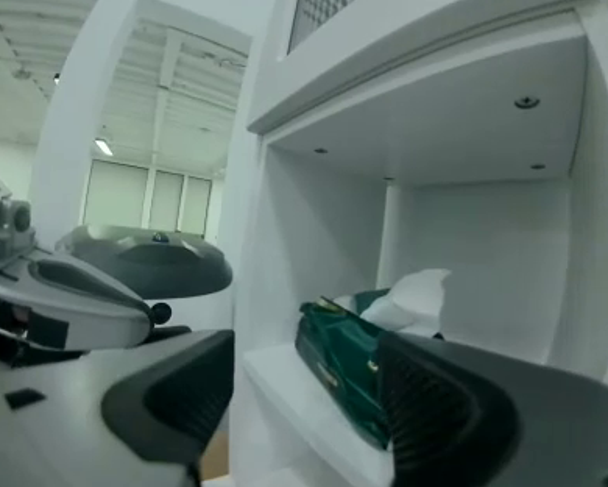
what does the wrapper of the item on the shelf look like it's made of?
it looks like thin, shiny plastic.

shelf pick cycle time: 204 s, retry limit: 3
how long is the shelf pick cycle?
the shelf pick cycle is 204 seconds.

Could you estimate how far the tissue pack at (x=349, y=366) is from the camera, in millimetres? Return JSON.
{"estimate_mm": 172}

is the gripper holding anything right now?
doesn't look like it, jaws are open

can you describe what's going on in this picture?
a gripper with two dark-padded jaws is reaching toward a white shelf compartment that has a green package with something white sticking out of it. to the left there's some grey and white robotic equipment, and behind that a bright room with a white ceiling and a lit lamp.

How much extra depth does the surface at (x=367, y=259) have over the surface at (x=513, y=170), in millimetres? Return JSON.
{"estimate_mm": 162}

